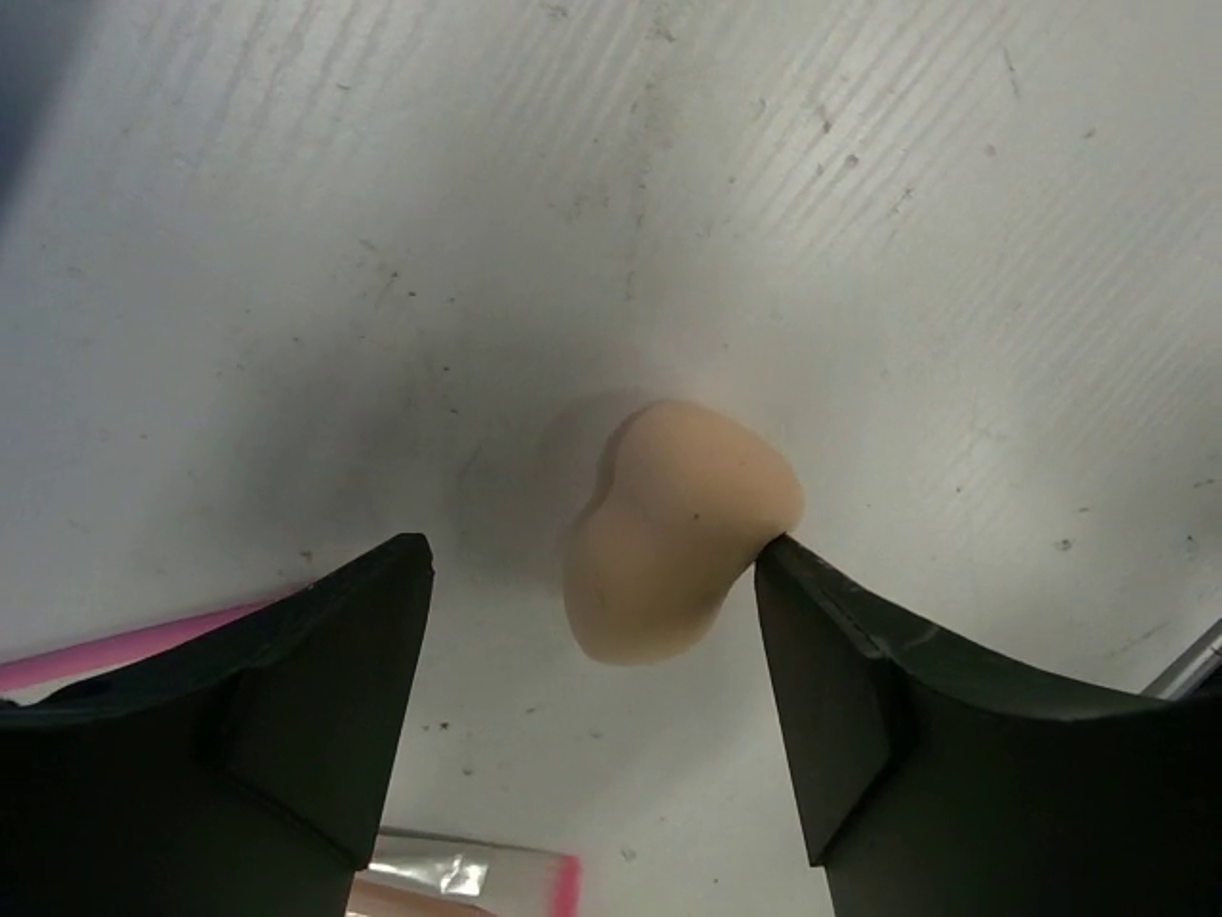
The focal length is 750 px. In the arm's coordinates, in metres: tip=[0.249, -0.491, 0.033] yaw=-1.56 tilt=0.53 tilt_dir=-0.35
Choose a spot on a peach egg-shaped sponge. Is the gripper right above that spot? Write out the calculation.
Peach egg-shaped sponge: at (694, 497)
Where the gripper would land: (587, 550)
Error right in the image: about 0.016 m
Error up in the image: about 0.018 m
Image right, in the arm's axes = (cos(yaw), sin(yaw)) = (cos(-1.56), sin(-1.56)) = (0.011, -1.000)
Image up, in the arm's axes = (-sin(yaw), cos(yaw)) = (1.000, 0.011)
Move = error right * image right + error up * image up = 0.016 * (0.011, -1.000) + 0.018 * (1.000, 0.011) = (0.018, -0.016) m
New position = tip + move = (0.249, -0.491) + (0.018, -0.016) = (0.267, -0.507) m
Distance to move = sqrt(0.018^2 + (-0.016)^2) = 0.024 m
Lined up (within 0.02 m)? 0.024 >= 0.02, so no
